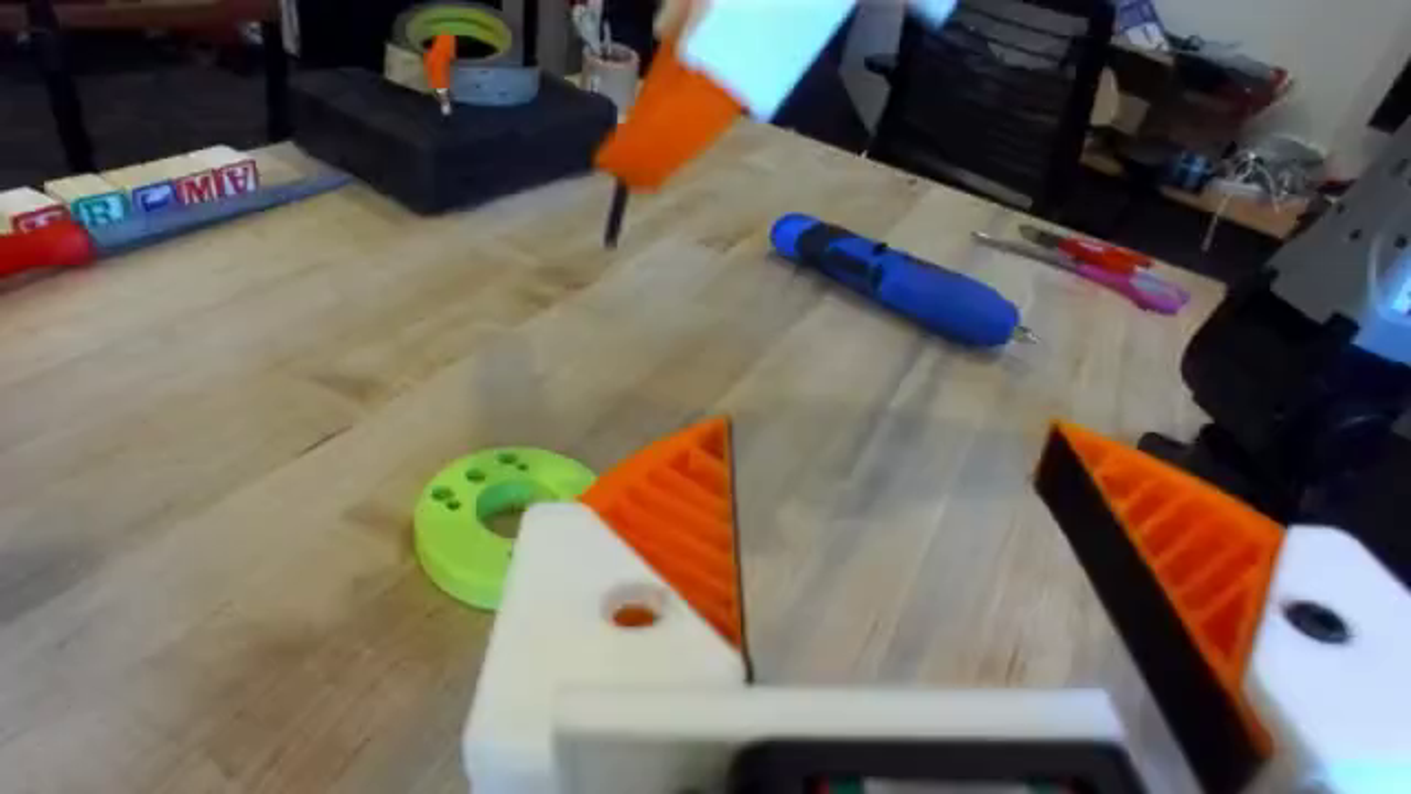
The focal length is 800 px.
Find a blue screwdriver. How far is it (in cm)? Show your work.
Position in the image: (953, 305)
Edges: (773, 235), (1038, 339)
Size in the image = sqrt((1038 - 773)^2 + (339 - 235)^2) = 285 px
Real size: about 22.9 cm
Distance = focal length * real size / size in the image = 800 * 22.9 / 285 = 64.3 cm
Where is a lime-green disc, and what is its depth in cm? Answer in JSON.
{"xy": [508, 477], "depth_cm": 37.3}
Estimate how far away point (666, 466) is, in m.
0.14
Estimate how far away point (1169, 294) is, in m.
0.75
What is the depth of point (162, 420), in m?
0.39
